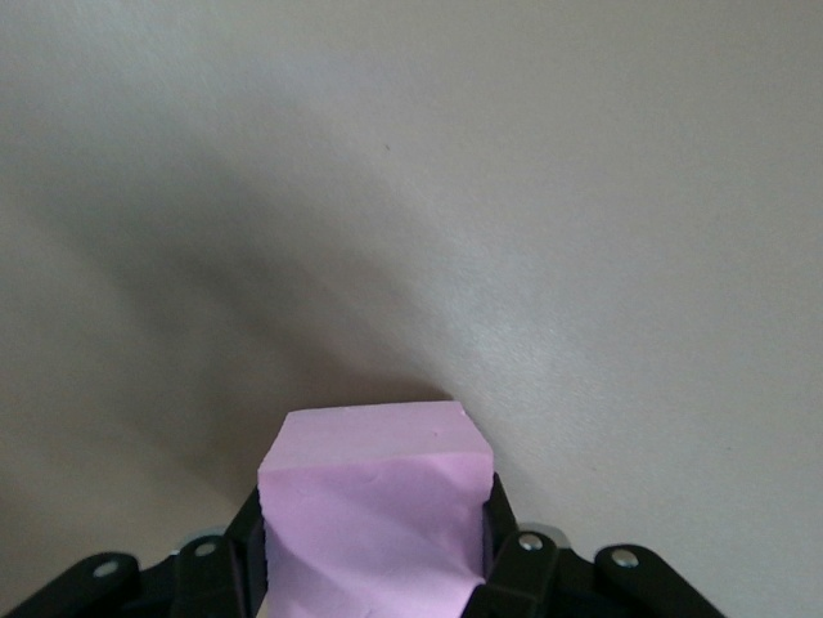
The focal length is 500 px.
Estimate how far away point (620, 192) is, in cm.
18.9
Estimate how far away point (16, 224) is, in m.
0.175
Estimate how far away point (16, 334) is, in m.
0.178
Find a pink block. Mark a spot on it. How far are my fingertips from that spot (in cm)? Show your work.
Where the fingertips would meet: pixel (382, 492), depth: about 16.4 cm
Pink block: pixel (376, 489), depth: about 13.5 cm
Ahead = object depth - fingertip depth = 13.5 - 16.4 = -2.9 cm
Right of the fingertips: about 0.0 cm
Down from the fingertips: about -1.1 cm
Straight-line distance = sqrt(ahead^2 + right^2 + down^2) = sqrt((-2.9)^2 + 0.0^2 + (-1.1)^2) = 3.1 cm
